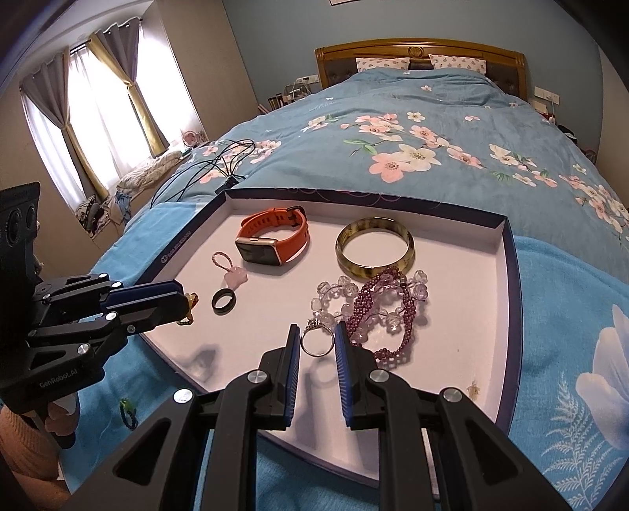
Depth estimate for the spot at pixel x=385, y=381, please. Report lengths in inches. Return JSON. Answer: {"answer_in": 3.0}
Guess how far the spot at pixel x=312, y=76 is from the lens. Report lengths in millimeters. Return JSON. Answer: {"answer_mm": 1776}
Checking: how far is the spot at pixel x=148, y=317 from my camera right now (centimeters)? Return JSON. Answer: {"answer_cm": 10.8}
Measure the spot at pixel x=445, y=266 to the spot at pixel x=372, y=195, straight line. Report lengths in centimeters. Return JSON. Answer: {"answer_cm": 8.3}
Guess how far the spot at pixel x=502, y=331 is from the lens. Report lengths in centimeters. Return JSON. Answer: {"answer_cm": 11.1}
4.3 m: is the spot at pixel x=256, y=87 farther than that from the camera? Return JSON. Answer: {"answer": false}
